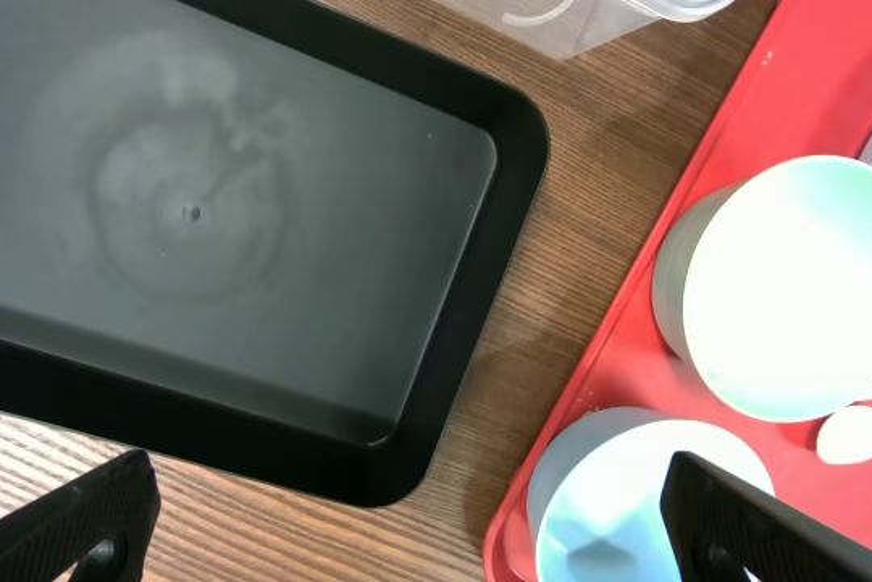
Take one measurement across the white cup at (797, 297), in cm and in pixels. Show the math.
Physical size ≈ 11.5 cm
Opposite edges: (752, 180), (839, 406)
Size in the image = sqrt((839 - 752)^2 + (406 - 180)^2) = 242 px
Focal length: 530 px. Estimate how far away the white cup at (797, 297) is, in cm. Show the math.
Distance = focal length * physical size / size in the image = 530 * 11.5 / 242 = 25.2 cm
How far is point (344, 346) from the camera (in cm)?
25.4
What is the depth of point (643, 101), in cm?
25.5
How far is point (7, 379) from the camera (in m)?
0.217
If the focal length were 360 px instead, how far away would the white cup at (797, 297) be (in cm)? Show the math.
Distance = focal length * physical size / size in the image = 360 * 11.5 / 242 = 17.1 cm
